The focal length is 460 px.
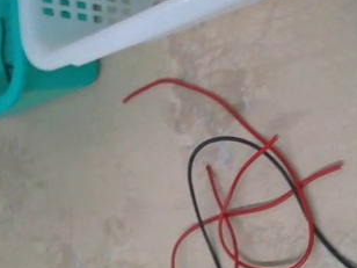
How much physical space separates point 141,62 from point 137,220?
0.144 metres

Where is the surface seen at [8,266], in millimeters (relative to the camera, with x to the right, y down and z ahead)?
(-207, 162, 575)

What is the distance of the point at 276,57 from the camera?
32.7 centimetres

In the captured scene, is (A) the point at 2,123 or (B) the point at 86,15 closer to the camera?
(B) the point at 86,15

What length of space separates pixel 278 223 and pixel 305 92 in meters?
0.095

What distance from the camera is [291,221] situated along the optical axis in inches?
12.41

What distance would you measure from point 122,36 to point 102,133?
0.190m

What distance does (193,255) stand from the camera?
1.230ft

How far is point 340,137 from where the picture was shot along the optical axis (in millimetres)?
293

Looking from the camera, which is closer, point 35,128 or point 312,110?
point 312,110

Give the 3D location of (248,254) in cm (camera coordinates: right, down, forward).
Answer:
(5.3, 9.0, 33.9)

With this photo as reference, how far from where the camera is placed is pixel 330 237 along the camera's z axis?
29.6cm

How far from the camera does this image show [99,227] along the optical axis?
0.458 metres

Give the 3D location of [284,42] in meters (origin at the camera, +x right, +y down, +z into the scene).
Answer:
(0.076, -0.066, 0.323)

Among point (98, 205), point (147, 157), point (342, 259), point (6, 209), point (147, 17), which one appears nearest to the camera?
point (147, 17)

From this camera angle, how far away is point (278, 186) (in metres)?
0.323

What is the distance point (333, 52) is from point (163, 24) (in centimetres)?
11.8

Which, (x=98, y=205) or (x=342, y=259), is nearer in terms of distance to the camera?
(x=342, y=259)

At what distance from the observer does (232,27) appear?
0.354m

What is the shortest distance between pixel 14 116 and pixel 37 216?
130 mm

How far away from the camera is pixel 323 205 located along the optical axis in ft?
0.982

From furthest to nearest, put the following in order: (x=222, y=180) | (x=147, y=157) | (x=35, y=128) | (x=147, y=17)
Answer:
(x=35, y=128)
(x=147, y=157)
(x=222, y=180)
(x=147, y=17)

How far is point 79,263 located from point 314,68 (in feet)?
1.035
